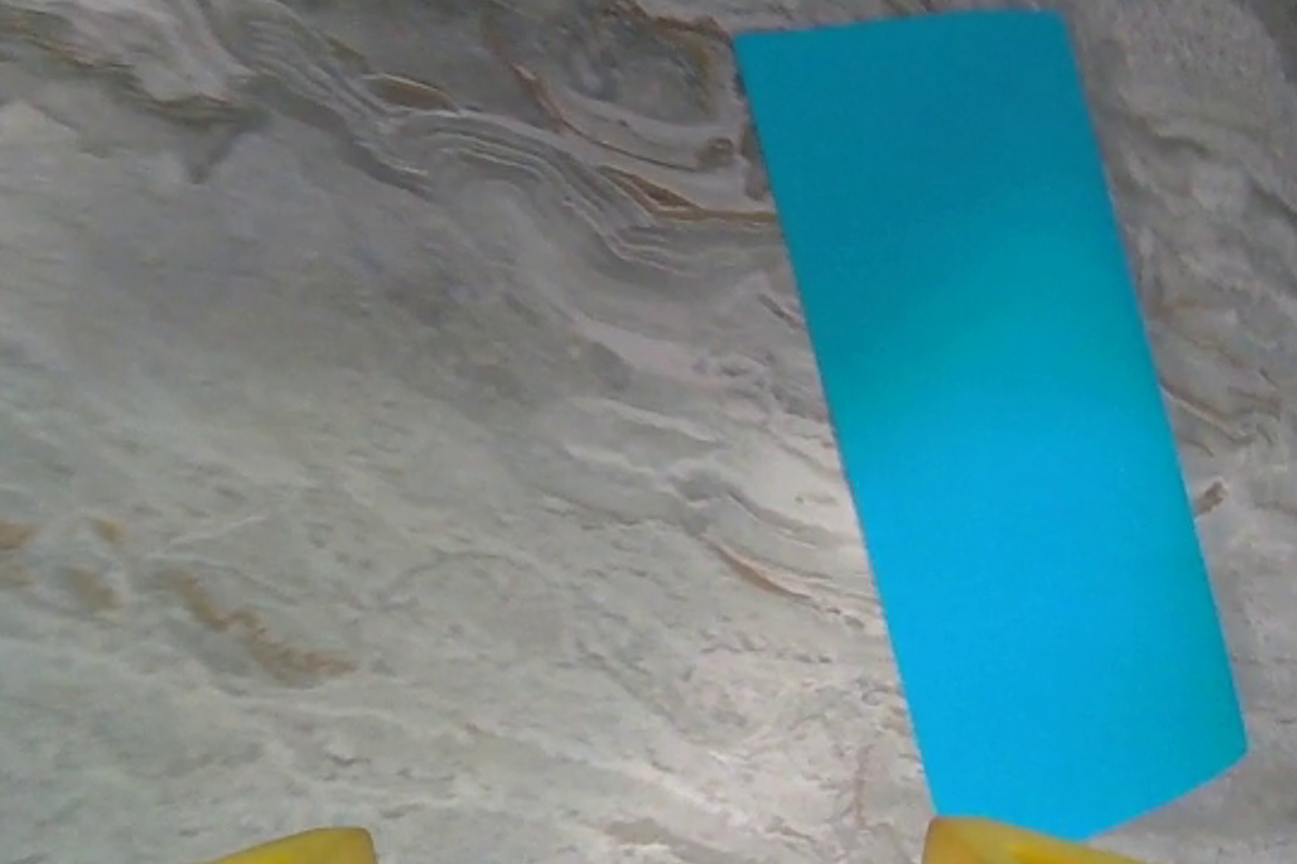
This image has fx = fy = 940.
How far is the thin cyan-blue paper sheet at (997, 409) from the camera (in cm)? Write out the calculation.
Real span ≈ 20.2 cm
Edge pixels: (897, 23), (1106, 829)
Span in the image = √((1106 − 897)² + (829 − 23)²) = 833 px
Distance from the camera = focal length × real span ÷ span in the image = 940 × 20.2 ÷ 833 = 22.8 cm
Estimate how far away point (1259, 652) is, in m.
0.255
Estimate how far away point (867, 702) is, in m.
0.206
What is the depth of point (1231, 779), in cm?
24.6
